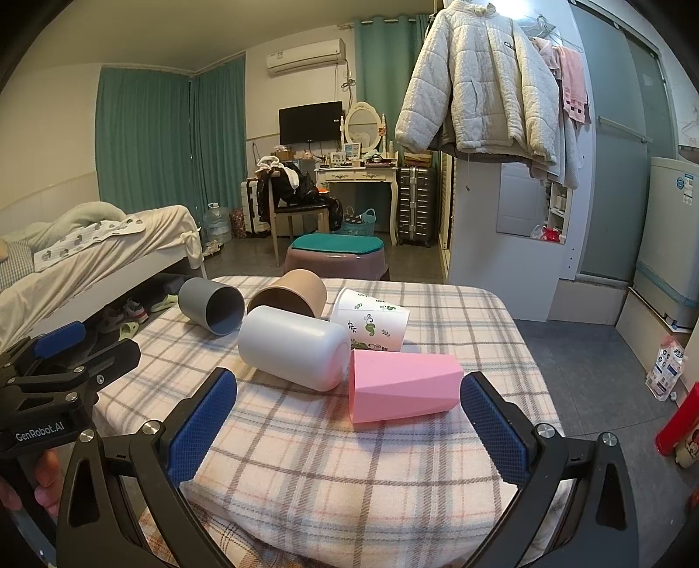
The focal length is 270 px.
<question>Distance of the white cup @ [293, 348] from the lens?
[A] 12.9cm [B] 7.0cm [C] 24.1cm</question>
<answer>[C]</answer>
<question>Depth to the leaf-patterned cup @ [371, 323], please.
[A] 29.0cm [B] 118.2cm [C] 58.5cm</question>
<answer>[A]</answer>
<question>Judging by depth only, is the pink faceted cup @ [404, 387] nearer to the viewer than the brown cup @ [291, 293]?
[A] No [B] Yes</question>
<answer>[B]</answer>
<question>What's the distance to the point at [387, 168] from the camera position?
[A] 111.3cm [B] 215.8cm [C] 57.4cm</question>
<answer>[B]</answer>
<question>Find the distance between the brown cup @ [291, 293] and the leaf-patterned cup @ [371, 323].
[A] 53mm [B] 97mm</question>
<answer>[B]</answer>
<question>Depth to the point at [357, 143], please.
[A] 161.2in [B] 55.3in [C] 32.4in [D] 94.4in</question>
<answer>[D]</answer>
